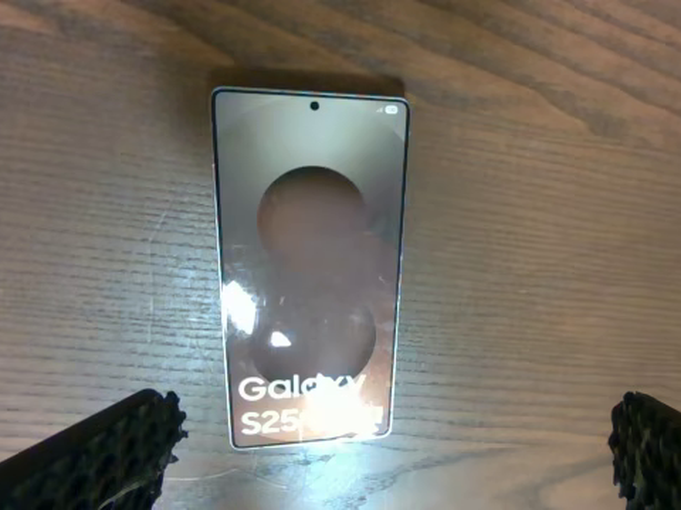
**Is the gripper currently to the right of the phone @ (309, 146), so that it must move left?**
yes

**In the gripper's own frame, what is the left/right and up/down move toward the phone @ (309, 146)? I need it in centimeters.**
It's 3.4 centimeters left and 3.0 centimeters up in the gripper's frame.

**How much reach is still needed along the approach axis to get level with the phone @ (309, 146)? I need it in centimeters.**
That'd be 11.5 centimeters.

